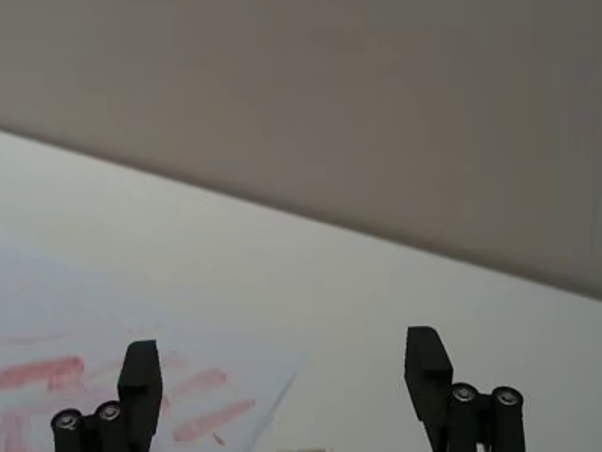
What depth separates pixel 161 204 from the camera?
41.5 centimetres

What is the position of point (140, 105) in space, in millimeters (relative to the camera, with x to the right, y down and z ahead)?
(-122, -92, 443)

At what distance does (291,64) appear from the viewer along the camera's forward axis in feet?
1.282

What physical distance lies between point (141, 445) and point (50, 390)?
0.161 m

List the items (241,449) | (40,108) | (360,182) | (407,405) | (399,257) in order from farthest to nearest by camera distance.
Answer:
(40,108) > (360,182) > (399,257) > (407,405) > (241,449)

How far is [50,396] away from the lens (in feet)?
0.908

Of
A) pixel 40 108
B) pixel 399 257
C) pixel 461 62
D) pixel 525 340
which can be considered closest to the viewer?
pixel 525 340

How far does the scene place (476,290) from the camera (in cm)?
36.3

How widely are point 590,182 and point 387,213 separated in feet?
0.419

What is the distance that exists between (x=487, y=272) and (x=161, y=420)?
0.217 m

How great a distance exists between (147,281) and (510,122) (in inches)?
9.34

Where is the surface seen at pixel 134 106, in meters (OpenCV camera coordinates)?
(-0.127, -0.091, 0.445)

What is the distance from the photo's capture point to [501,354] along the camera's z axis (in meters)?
0.326

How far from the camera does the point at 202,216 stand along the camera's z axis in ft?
1.334

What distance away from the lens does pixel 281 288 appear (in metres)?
0.352

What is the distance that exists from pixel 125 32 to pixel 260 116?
0.384 feet

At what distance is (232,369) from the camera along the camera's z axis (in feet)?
0.990

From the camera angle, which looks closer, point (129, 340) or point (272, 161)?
point (129, 340)

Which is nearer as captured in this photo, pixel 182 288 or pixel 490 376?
pixel 490 376

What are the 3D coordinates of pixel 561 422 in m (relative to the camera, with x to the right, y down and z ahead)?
(0.124, 0.094, 0.294)

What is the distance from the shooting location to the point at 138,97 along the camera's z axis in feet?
1.444

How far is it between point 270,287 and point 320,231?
66 mm

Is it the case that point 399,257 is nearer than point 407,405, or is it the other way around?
point 407,405
